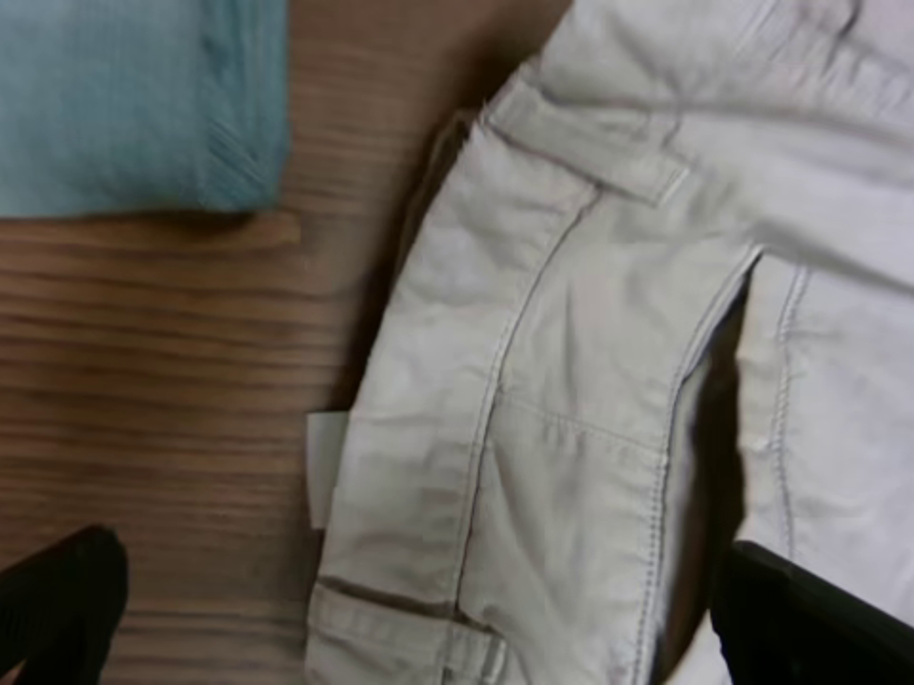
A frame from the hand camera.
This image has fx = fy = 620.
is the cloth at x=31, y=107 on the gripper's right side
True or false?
False

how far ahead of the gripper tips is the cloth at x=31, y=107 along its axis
7.9 cm

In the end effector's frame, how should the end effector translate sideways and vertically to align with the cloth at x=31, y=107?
Left: 9.0 cm, then up: 5.9 cm

